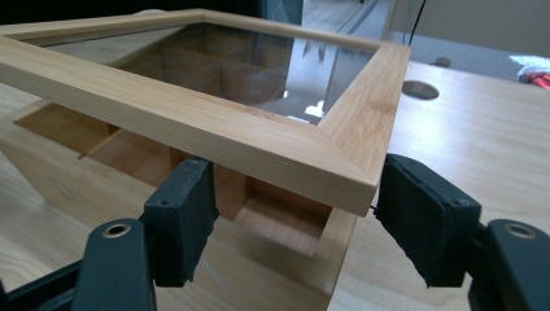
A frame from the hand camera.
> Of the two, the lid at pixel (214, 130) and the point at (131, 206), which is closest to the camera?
The lid at pixel (214, 130)
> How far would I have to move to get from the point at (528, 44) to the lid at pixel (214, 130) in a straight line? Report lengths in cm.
168.7 centimetres
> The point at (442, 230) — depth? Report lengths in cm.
6.6 centimetres
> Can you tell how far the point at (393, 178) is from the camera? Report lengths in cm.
8.4 centimetres
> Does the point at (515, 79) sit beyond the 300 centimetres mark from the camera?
No
